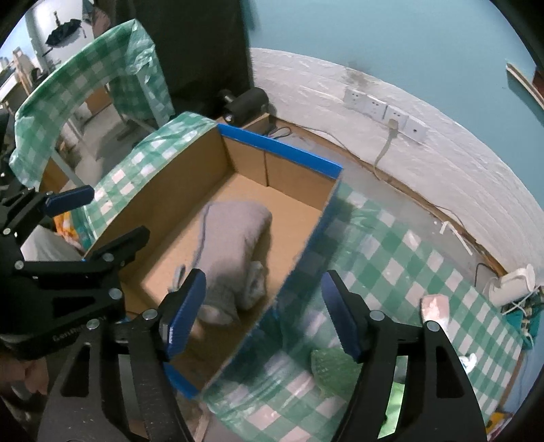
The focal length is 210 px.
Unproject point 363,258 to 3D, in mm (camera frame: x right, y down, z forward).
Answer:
(145, 55, 276)

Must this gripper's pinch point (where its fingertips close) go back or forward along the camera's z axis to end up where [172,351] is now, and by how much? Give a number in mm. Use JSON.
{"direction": "back", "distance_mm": 69}

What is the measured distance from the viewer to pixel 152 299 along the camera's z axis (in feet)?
0.928

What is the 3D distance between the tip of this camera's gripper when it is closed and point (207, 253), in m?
0.154

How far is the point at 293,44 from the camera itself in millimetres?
614

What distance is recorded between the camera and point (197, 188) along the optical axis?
14.19 inches

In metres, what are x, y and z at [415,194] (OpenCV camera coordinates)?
(0.658, -0.109, 0.731)

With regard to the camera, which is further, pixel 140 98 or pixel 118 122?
pixel 118 122

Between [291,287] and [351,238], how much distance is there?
0.118 meters

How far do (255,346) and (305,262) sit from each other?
0.141 m

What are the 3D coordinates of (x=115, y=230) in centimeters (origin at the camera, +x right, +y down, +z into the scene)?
(-20.6, 1.4, 24.0)

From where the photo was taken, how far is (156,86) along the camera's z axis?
480 mm

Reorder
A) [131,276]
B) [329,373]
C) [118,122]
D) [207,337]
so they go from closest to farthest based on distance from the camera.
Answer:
[329,373] < [207,337] < [131,276] < [118,122]

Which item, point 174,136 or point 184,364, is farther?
point 174,136

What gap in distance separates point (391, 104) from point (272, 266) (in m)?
0.695

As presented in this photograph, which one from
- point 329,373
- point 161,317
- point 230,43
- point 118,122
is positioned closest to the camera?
point 161,317

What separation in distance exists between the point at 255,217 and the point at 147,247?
188 millimetres

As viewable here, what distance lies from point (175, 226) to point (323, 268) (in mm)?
257

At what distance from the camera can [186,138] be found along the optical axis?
477 millimetres

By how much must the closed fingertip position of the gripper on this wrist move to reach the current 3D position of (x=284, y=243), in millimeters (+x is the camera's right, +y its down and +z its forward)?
(32, 0, 194)

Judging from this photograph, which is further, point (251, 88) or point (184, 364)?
point (251, 88)

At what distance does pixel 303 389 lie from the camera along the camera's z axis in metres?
0.204

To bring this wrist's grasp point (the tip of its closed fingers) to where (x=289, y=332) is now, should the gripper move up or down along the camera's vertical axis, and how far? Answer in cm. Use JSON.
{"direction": "down", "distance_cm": 10.8}

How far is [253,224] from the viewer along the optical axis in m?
0.288

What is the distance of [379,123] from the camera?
651mm

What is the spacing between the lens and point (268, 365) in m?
0.217

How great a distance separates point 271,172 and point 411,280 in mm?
292
